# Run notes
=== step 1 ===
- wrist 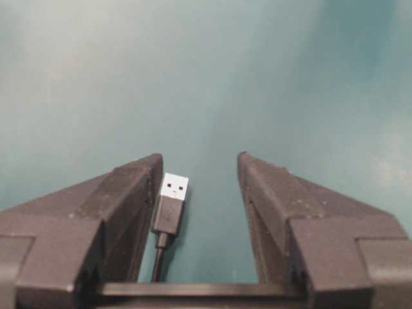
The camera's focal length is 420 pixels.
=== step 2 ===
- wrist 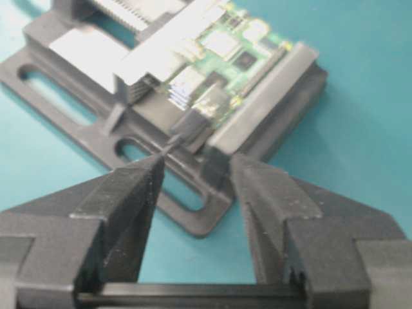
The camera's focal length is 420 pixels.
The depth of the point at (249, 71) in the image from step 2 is 26.1 centimeters.
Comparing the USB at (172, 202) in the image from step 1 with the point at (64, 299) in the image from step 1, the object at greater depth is the USB at (172, 202) in the image from step 1.
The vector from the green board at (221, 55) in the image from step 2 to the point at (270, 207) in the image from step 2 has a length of 18.6 centimeters.
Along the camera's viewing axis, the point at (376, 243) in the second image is 7.7 centimeters out.
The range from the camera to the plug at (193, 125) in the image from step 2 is 23.6 centimeters.
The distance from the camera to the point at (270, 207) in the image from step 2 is 9.5 centimeters.
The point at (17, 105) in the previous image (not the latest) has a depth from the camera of 23.9 centimeters.
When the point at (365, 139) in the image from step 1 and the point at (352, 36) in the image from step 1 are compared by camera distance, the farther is the point at (352, 36) in the image from step 1.
